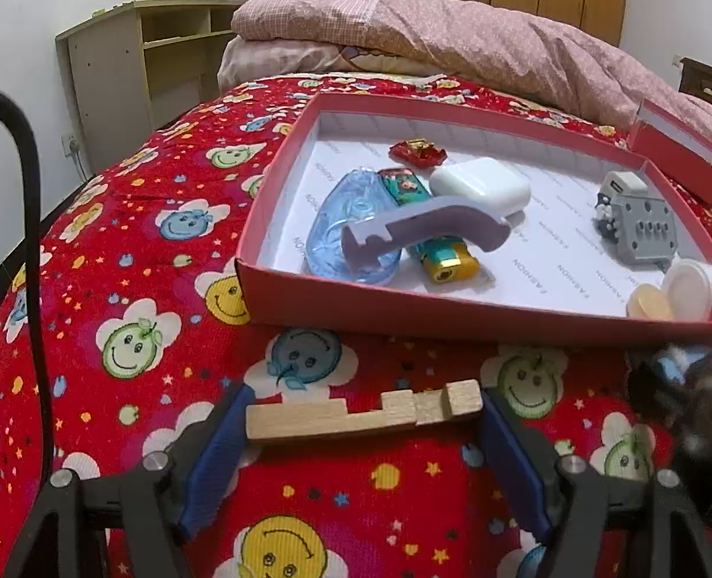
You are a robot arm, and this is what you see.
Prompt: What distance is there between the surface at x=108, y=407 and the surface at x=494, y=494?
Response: Close to 139 millimeters.

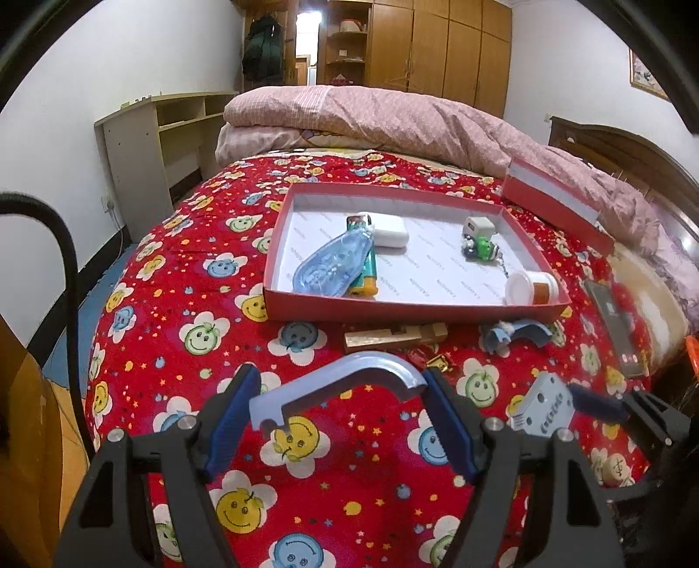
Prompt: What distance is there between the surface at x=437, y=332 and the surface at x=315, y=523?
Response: Close to 150 millimeters.

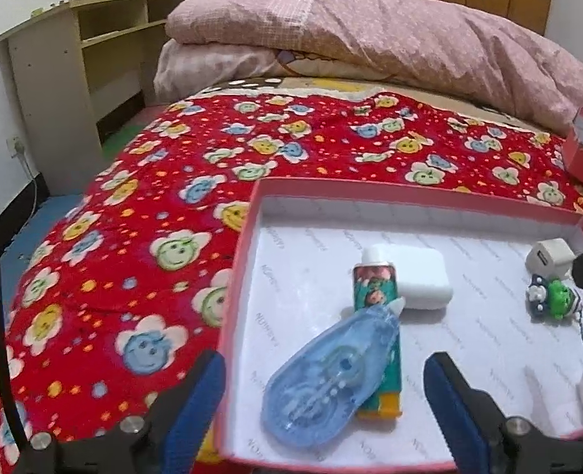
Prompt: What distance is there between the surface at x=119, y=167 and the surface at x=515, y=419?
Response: Close to 396 millimeters.

